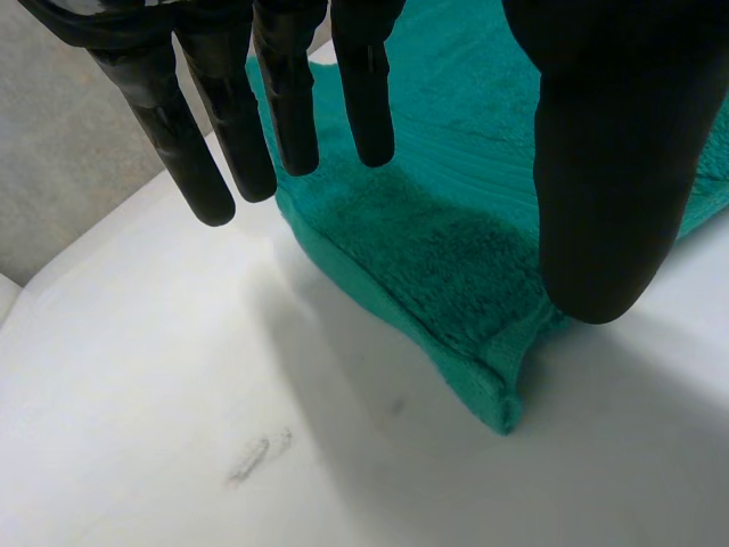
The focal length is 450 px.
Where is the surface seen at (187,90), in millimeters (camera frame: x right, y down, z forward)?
(-238, -250, 594)

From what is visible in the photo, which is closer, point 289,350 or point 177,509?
point 177,509

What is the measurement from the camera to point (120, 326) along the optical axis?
0.950ft

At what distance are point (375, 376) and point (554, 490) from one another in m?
0.062

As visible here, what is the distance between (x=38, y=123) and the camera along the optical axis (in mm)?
544

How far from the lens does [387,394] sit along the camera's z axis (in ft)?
0.443

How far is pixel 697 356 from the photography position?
0.333 ft

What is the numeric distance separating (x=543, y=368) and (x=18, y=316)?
1.858 ft

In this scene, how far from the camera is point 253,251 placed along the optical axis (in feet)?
0.842

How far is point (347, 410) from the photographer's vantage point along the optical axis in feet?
0.455

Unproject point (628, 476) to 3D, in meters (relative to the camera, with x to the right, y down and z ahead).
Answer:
(0.055, 0.041, 0.092)

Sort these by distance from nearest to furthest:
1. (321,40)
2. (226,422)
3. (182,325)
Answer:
(226,422) < (182,325) < (321,40)

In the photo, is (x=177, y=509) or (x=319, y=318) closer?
(x=177, y=509)

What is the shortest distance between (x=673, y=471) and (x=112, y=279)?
1.299 feet

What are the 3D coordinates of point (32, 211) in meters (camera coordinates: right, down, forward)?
(-0.435, -0.086, 0.578)

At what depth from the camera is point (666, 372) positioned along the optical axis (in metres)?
0.102

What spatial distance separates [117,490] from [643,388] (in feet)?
0.602

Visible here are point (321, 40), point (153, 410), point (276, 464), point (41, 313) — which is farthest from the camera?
point (321, 40)

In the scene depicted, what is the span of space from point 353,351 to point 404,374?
0.98 inches

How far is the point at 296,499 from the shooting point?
12.5cm

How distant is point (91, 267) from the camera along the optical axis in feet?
1.449

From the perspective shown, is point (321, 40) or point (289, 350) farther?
point (321, 40)
